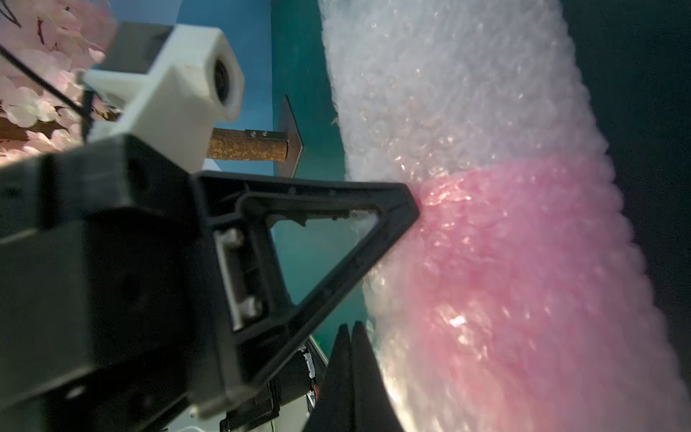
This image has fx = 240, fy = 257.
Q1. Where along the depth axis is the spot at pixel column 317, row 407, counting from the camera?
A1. about 0.062 m

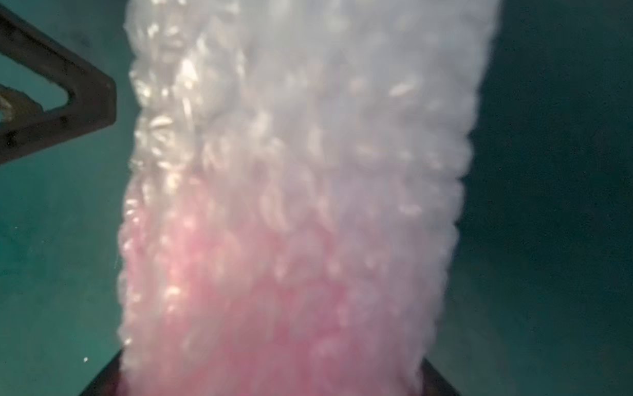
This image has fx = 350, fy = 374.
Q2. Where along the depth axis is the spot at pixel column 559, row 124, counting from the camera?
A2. about 0.140 m

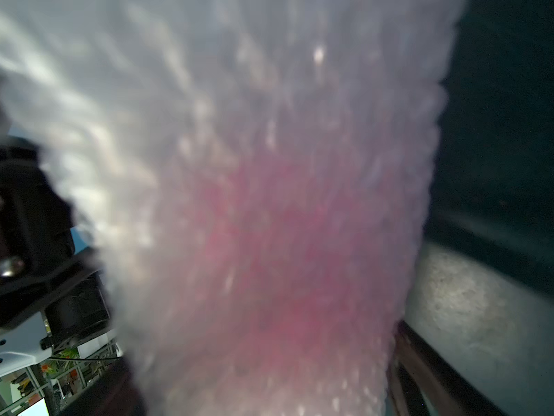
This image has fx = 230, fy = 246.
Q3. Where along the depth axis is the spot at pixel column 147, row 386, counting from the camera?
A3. about 0.081 m

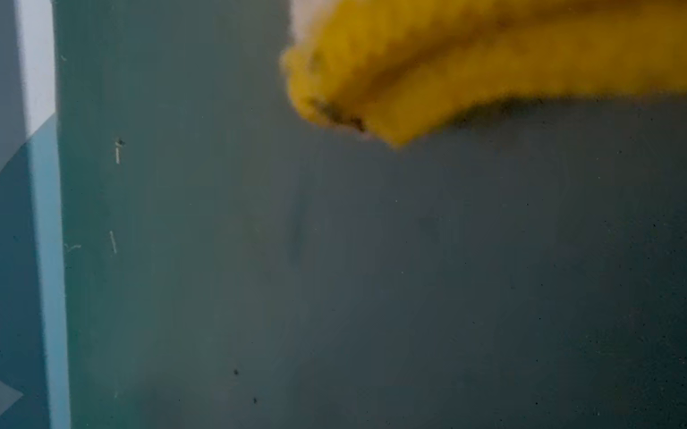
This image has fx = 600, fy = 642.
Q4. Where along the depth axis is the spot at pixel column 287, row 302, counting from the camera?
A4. about 0.100 m

